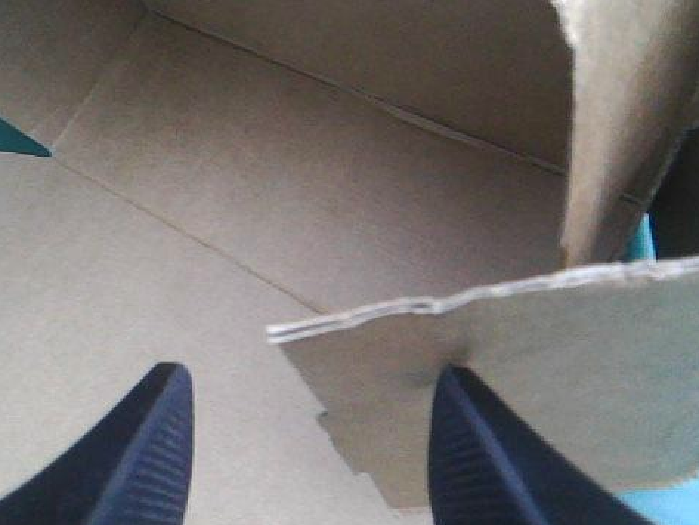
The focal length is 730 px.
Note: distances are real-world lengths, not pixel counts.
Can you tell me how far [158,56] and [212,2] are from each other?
2.35 inches

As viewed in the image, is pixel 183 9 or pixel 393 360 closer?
pixel 393 360

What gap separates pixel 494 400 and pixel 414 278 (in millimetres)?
203

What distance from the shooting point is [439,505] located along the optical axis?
115mm

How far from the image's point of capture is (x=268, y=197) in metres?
0.339

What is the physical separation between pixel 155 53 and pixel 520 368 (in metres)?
0.312

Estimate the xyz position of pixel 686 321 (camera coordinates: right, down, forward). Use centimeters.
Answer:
(5.1, 0.9, 11.7)

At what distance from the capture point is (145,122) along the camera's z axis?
37.0 cm

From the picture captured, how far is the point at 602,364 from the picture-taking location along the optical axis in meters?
0.132

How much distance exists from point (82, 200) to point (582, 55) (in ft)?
1.016

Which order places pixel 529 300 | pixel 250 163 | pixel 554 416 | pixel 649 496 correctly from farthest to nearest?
pixel 250 163 > pixel 649 496 > pixel 554 416 > pixel 529 300

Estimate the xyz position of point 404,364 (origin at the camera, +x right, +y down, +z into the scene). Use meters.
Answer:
(0.009, 0.017, 0.127)

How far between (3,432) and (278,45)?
221 mm

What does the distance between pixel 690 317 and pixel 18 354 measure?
12.40 inches

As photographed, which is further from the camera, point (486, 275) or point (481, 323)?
point (486, 275)

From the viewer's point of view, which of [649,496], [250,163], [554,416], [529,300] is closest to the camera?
[529,300]

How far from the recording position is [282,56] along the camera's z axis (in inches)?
13.74

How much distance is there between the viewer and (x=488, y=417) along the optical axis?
102mm

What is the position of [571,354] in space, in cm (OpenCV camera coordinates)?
(3.7, 1.5, 12.7)

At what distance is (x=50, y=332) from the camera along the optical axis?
346 mm

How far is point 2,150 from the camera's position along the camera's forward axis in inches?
15.81

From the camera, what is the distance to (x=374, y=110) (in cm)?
33.9
